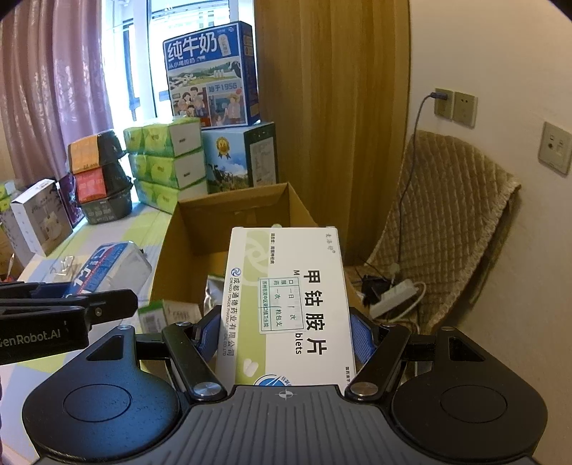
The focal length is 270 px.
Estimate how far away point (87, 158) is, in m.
0.56
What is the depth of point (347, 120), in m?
0.76
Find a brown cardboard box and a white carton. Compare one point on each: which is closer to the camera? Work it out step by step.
Brown cardboard box: at (197, 238), depth: about 50.7 cm
White carton: at (285, 325), depth: about 12.3 cm
Compare the depths: 12.3 < 50.7
Closer to the camera: white carton
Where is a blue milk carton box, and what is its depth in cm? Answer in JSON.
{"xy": [211, 68], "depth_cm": 53.1}
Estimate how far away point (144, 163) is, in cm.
63.8
